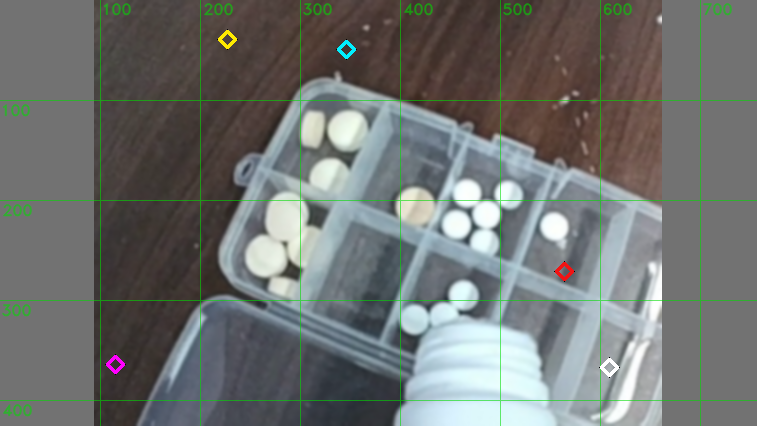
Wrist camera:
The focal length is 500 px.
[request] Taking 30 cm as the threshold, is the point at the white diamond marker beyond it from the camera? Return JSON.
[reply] {"value": false}
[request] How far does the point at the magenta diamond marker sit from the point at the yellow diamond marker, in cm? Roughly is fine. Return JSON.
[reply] {"value_cm": 12}
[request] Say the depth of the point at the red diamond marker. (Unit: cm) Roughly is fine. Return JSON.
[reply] {"value_cm": 14}
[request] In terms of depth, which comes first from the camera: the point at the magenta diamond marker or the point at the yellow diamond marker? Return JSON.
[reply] {"value": "point at the magenta diamond marker"}
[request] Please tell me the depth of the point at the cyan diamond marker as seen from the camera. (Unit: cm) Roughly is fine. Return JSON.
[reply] {"value_cm": 17}
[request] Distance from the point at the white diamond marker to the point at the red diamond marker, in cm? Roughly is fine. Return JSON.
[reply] {"value_cm": 3}
